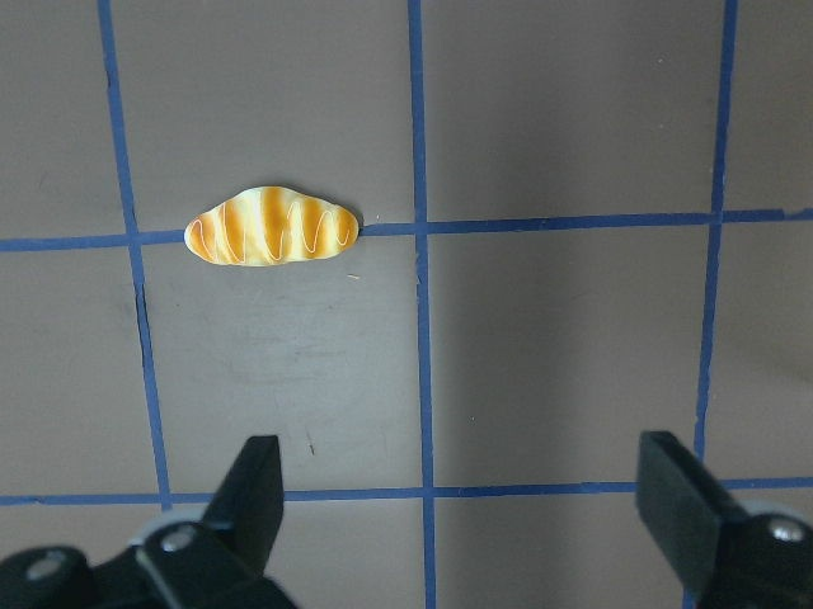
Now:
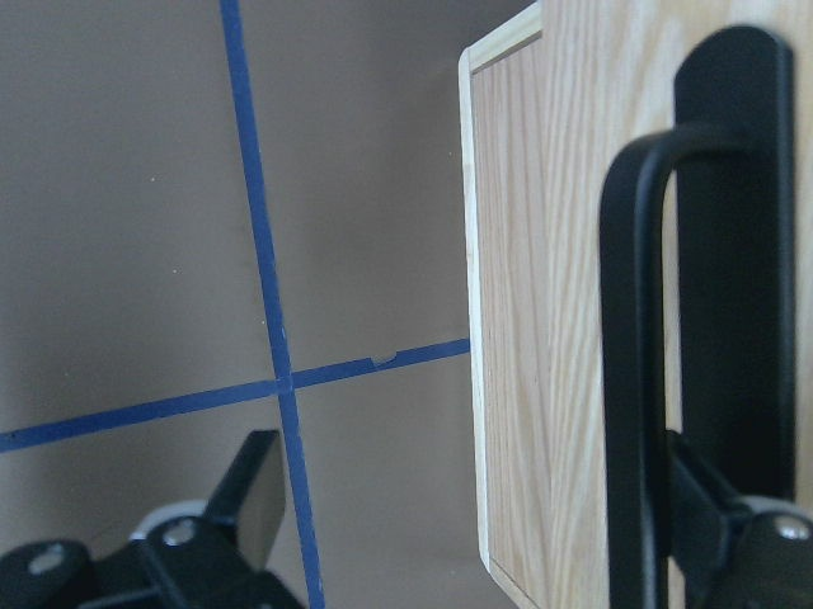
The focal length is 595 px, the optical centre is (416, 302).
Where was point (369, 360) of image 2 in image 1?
[781, 211]
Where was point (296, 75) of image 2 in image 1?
out of view
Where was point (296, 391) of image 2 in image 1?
[723, 224]
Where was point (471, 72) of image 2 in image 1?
out of view
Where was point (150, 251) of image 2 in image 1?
[648, 111]
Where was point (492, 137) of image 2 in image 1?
out of view
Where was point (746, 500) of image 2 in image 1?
on the gripper
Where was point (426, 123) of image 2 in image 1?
out of view
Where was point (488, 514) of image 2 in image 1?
out of view
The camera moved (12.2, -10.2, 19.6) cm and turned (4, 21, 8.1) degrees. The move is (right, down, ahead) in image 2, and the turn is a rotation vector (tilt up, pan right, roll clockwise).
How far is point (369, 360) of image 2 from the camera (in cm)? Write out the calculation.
Same point in image 1: (781, 211)
Lens distortion: small
Without the rotation = (781, 211) rotated by (-4, -21, -8.1) degrees = (514, 233)
Shift in x = 514 - 369 = 145 px
Pixels from centre = 514 - 416 = 98 px
Depth = (focal length * move right - pixels from centre * move ahead) / shift = (595 * 12.2 - 98 * 19.6) / 145 = (7259 - 1920.8) / 145 = 5338.2 / 145 = 36.8 cm
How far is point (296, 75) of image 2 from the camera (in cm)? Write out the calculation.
Same point in image 1: out of view, so can't triangulate
Depth ≈ 33.0 cm
